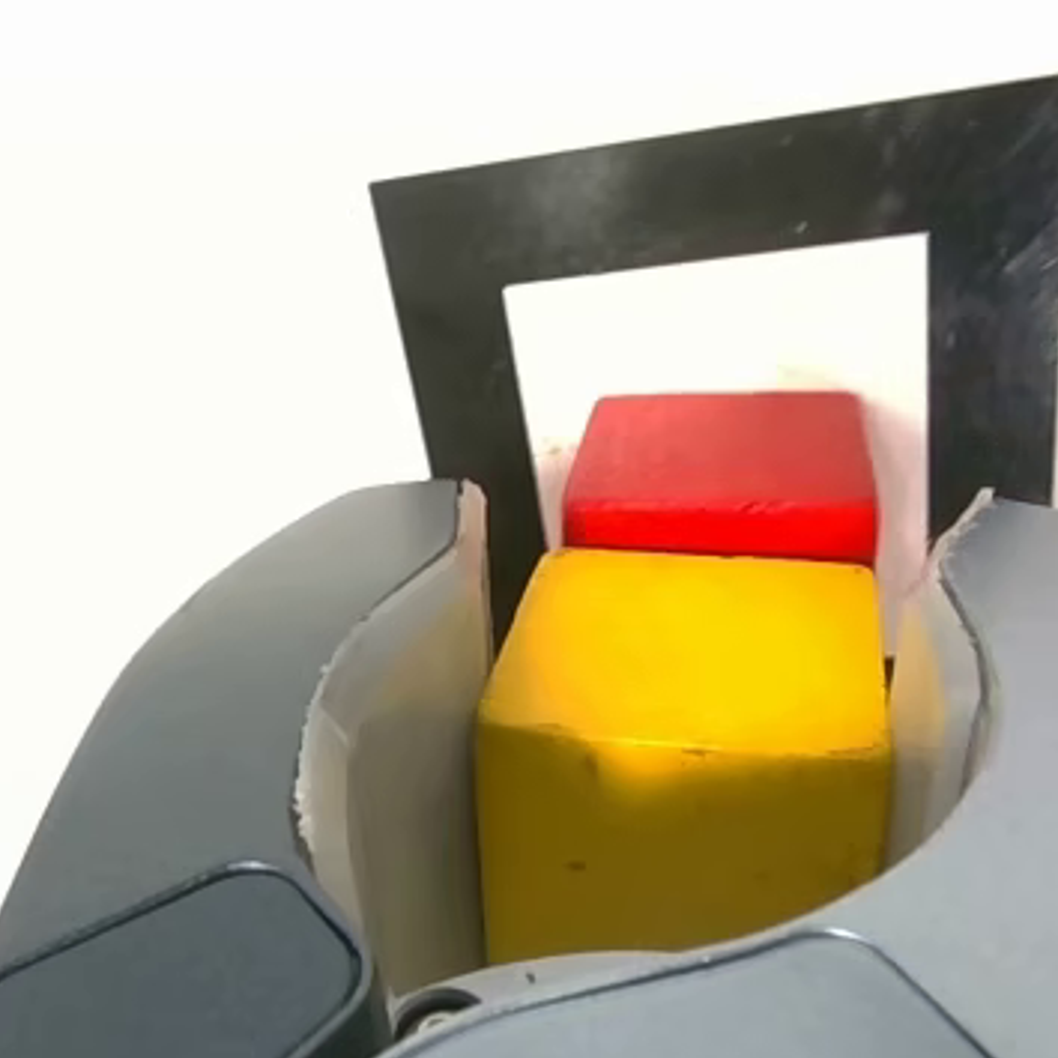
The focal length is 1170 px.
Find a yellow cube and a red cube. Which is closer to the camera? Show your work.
Yellow cube: pixel (685, 709), depth ~ 11.3 cm
Red cube: pixel (766, 476), depth ~ 14.4 cm
Depths: 11.3 < 14.4
Closer: yellow cube
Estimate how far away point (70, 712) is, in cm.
24.0
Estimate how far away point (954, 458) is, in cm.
17.5
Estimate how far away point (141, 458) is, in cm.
20.5
